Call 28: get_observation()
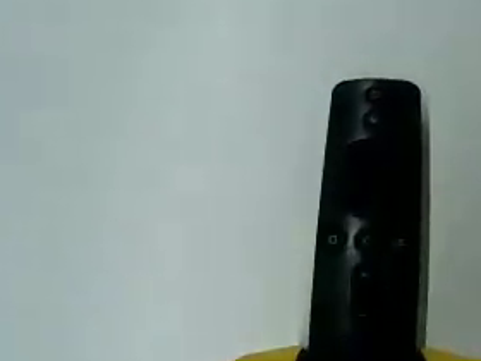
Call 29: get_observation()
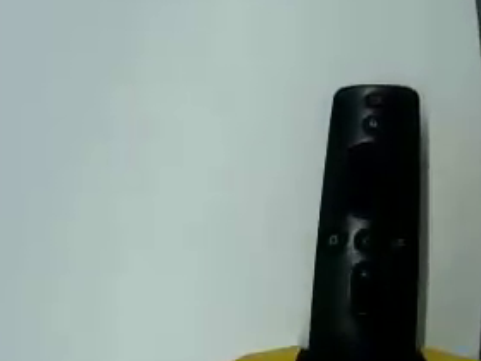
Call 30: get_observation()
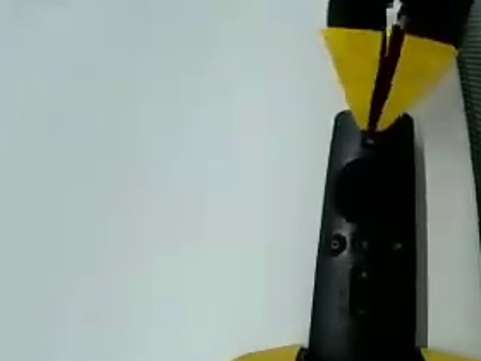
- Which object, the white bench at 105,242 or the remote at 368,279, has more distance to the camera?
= white bench
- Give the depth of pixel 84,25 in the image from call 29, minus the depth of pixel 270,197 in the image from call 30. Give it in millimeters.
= 49
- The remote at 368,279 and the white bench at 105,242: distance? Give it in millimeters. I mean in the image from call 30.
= 137
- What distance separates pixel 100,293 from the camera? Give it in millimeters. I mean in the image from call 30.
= 171
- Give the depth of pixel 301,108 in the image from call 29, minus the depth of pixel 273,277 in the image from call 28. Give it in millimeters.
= 22
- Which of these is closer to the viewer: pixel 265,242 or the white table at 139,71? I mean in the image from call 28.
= pixel 265,242
